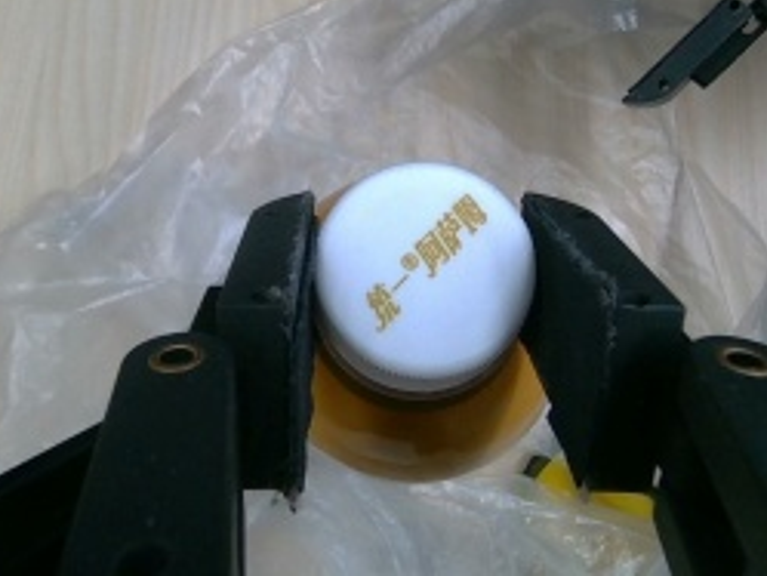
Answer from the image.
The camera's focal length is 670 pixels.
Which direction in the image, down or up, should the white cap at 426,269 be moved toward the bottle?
down
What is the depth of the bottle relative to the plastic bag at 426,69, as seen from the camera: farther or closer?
closer
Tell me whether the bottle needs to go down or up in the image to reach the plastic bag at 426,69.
up
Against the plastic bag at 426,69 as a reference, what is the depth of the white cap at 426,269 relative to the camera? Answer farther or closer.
closer
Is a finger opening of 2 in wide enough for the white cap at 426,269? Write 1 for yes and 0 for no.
1
